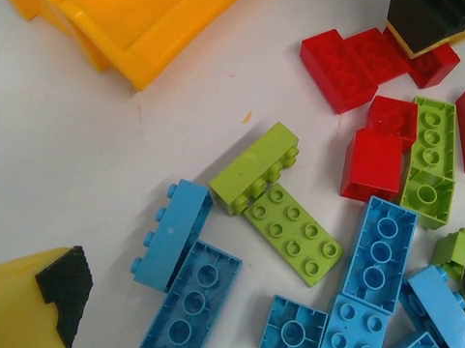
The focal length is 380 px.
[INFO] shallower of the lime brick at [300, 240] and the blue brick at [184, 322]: blue brick
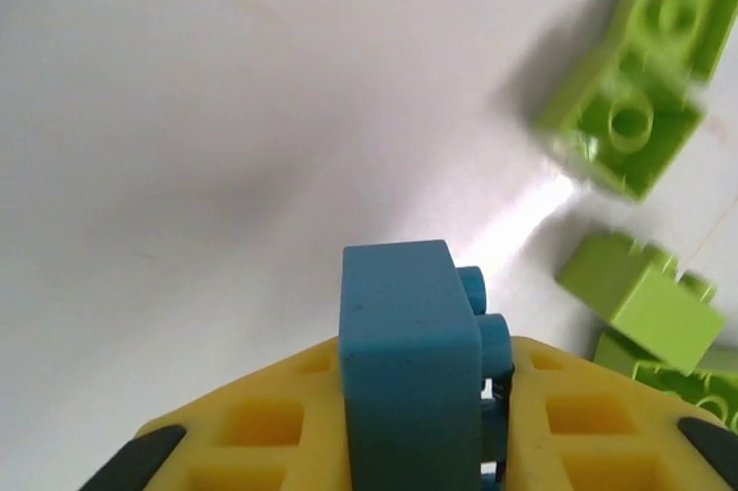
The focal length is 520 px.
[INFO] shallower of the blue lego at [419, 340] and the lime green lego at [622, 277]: blue lego
